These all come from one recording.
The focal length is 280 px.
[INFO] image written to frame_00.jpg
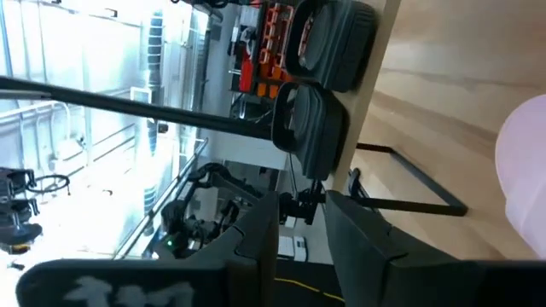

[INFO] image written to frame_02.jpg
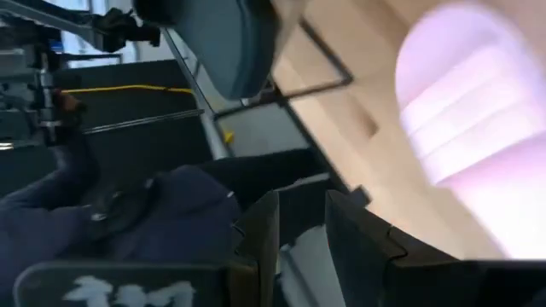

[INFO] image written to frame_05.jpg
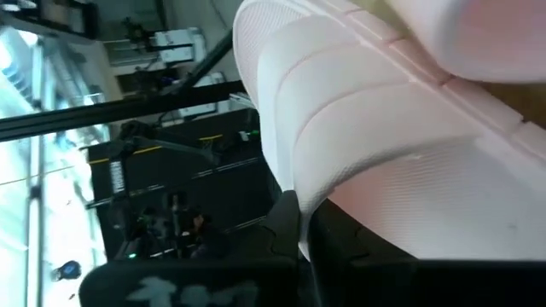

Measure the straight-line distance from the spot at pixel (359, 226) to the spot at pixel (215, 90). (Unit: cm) 61.8
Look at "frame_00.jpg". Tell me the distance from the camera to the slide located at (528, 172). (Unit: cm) 18.7
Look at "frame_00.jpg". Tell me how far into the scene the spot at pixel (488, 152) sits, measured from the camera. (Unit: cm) 27.2
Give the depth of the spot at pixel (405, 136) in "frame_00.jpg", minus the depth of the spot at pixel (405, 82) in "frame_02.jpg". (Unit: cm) 19.6
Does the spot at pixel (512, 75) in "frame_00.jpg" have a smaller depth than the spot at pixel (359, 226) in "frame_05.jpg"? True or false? false
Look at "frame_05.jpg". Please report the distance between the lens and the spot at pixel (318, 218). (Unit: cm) 8.1
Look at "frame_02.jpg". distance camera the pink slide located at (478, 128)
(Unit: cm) 19.1
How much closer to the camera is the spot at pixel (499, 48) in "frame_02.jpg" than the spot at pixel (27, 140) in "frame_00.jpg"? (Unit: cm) 253.3
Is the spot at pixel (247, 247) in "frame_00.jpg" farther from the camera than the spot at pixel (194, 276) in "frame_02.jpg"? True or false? true
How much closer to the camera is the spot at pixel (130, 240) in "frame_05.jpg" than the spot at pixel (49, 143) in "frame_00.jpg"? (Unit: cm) 230.3
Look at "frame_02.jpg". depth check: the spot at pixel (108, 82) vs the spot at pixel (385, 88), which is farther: spot at pixel (108, 82)
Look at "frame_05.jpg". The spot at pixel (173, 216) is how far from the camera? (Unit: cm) 73.4
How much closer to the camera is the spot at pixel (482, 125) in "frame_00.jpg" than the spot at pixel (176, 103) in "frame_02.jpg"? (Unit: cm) 223.0
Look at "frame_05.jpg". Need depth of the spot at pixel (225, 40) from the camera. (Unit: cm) 54.8
